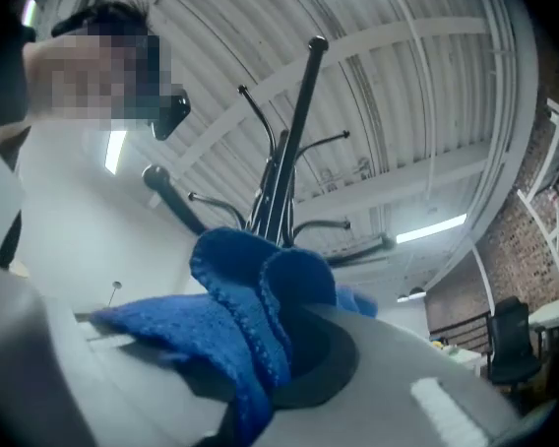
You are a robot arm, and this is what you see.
Q1. Tell me the distance from the camera to the surface at <324, 127>. (in m) Just the number.
A1. 1.41

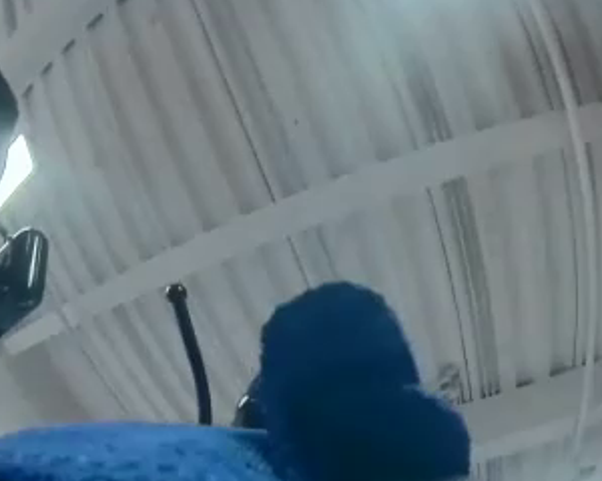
Q2. Tell me the distance from the camera to the surface at <35, 251>. (in m) Just the number.
A2. 0.21

